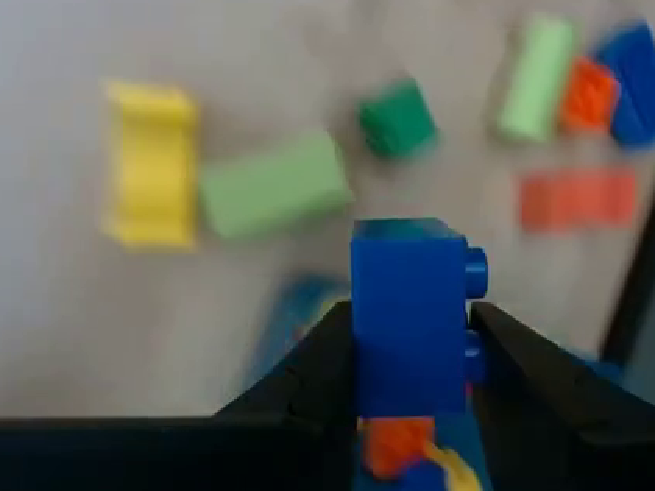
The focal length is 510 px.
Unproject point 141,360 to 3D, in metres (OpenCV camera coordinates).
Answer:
(-0.087, 0.054, 0.240)

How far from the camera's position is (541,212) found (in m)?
0.271

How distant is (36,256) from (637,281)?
349mm

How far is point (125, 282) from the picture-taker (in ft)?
0.759

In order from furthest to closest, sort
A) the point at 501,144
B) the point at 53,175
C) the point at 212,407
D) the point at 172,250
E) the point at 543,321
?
the point at 543,321 → the point at 501,144 → the point at 212,407 → the point at 172,250 → the point at 53,175

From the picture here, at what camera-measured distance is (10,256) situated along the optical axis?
21.5 centimetres

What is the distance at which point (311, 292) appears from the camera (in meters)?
0.243

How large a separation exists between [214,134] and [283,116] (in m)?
0.033

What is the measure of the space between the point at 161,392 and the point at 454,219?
0.175 meters

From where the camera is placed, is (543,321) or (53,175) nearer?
(53,175)

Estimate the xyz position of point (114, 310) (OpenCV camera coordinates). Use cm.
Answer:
(-9.6, 2.9, 23.2)

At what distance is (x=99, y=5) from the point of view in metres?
0.207

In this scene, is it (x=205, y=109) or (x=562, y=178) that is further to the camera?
(x=562, y=178)

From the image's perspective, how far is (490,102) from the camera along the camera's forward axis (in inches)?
10.65

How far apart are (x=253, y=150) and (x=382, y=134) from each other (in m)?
0.061

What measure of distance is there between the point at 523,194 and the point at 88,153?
22.4 cm

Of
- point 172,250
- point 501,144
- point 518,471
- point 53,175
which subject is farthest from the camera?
point 501,144

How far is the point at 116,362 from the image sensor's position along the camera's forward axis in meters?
0.237

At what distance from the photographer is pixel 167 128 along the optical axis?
0.662 feet

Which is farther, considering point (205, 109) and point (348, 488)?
point (205, 109)

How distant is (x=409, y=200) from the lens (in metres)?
0.268

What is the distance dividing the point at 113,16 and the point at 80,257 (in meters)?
0.102

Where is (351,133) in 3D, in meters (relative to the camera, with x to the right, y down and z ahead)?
(0.012, -0.056, 0.250)
